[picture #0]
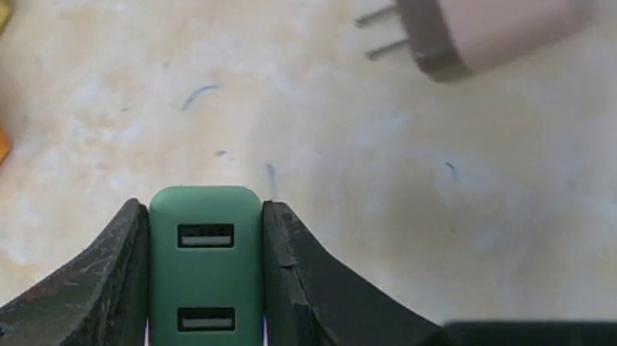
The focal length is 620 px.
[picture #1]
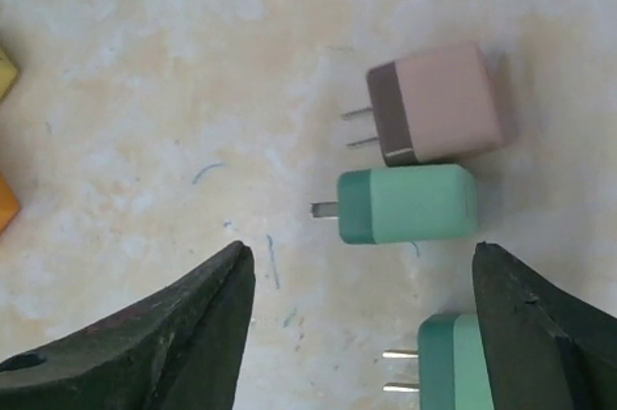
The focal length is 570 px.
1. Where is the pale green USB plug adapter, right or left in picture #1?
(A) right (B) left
A
